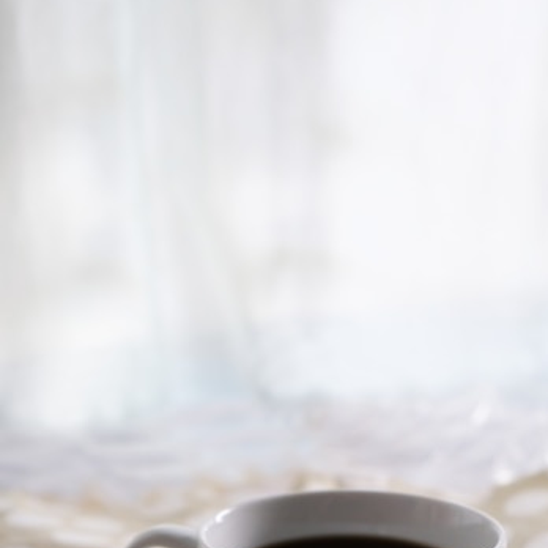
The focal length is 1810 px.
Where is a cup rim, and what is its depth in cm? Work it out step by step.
Location: (353, 495)
Edges: (199, 533), (504, 536)
Span in the image = √((504 - 199)² + (536 - 533)²) = 305 px
Actual span ≈ 10.0 cm
Depth = focal length · actual span / span in the image = 1810 · 10.0 / 305 = 59.3 cm
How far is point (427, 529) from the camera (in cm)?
60.5
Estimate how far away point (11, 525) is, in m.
0.755
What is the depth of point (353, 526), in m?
0.614
